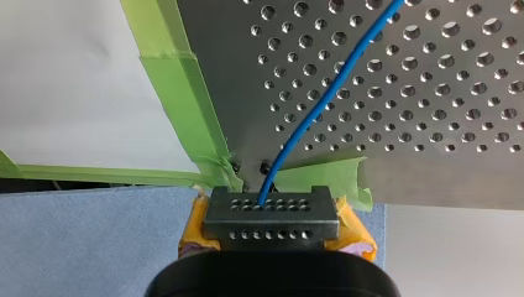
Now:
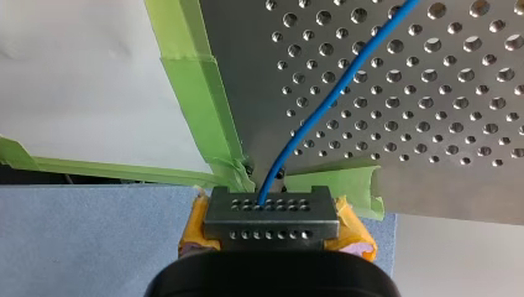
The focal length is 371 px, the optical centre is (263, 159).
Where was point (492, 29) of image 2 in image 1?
[469, 13]
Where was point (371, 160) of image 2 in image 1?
[356, 151]
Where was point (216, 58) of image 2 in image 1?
[196, 55]
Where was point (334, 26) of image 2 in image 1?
[312, 17]
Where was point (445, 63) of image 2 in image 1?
[425, 50]
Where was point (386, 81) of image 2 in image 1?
[367, 71]
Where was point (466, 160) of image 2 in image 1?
[451, 147]
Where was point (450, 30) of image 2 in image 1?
[428, 16]
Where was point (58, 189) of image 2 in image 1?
[44, 196]
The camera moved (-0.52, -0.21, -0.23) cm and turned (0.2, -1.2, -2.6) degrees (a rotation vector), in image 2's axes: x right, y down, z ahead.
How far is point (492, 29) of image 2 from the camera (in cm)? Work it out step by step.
In image 1: (469, 13)
Lens distortion: small
With the camera's turn undone = (469, 13) rotated by (-0.2, 1.2, 2.6) degrees = (485, 22)
Disparity in x = 485 - 492 = -7 px, too small to triangulate
Depth by eye ≈ 20.0 cm
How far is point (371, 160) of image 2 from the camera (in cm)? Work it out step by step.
In image 1: (356, 151)
Lens distortion: small
With the camera's turn undone = (356, 151) rotated by (-0.2, 1.2, 2.6) degrees = (365, 157)
Disparity in x = 365 - 371 = -6 px, too small to triangulate
Depth by eye ≈ 29.1 cm
